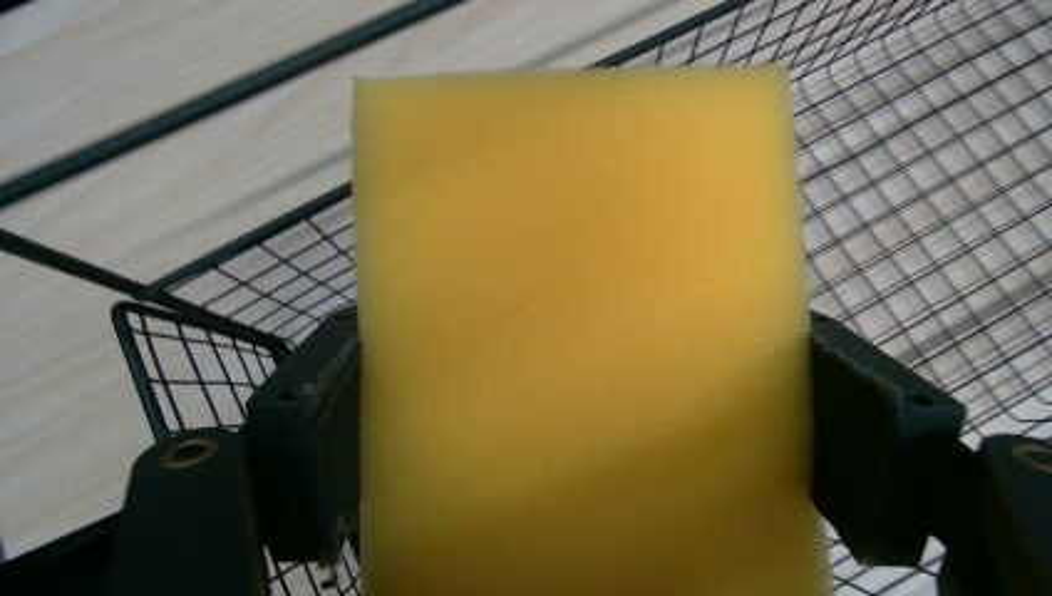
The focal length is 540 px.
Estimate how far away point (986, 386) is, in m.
0.187
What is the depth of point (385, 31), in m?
0.228
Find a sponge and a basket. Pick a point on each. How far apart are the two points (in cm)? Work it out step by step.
Sponge: at (576, 336), depth ≈ 7.2 cm
Basket: at (916, 212), depth ≈ 20.1 cm
Gap across the image ≈ 14.5 cm
Depth gap = 20.1 − 7.2 = 12.9 cm
Total distance = √(gap across the image² + depth gap²) = √(14.5² + 12.9²) = 19.4 cm
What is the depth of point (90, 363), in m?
0.205
